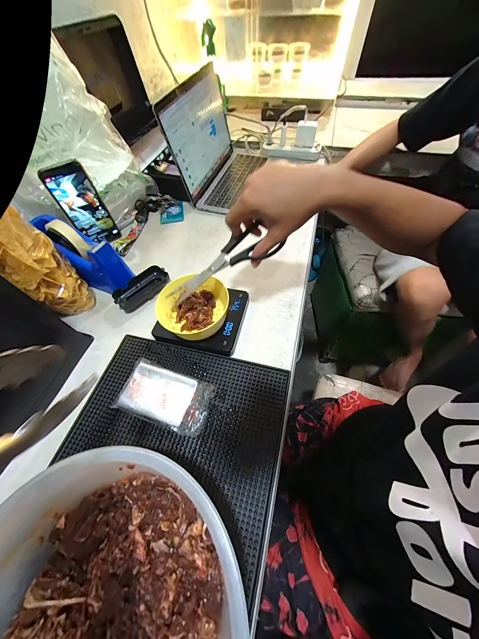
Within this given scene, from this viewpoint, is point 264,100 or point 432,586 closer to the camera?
point 432,586

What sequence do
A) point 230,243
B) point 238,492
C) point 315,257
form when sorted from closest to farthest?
point 238,492 → point 230,243 → point 315,257

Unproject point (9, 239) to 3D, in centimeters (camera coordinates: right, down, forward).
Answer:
(-31.9, -11.1, 31.9)

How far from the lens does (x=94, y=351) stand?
0.409 meters

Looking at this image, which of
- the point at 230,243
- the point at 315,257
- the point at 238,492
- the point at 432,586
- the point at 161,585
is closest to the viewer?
the point at 432,586

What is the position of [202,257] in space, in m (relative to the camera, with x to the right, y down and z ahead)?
(-0.085, -0.142, 0.525)

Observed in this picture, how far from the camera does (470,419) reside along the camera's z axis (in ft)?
0.698

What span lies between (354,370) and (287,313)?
2.874 ft

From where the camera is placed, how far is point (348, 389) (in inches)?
24.89

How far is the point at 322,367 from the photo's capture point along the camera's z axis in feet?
3.701

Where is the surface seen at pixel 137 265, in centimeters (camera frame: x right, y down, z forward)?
(-22.8, -12.1, 51.4)

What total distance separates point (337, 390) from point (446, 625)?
19.08 inches

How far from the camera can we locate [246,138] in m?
0.752

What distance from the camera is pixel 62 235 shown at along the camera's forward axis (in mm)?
418

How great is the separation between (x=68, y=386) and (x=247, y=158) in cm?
78.1

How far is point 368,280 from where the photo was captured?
759 mm

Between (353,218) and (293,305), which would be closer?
(353,218)

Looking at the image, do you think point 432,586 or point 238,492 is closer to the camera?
point 432,586

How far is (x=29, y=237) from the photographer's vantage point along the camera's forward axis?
0.352 m

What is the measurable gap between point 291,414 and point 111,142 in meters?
0.743

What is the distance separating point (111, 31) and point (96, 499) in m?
1.008

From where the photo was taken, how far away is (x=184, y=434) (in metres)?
0.319

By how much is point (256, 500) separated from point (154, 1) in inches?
50.92
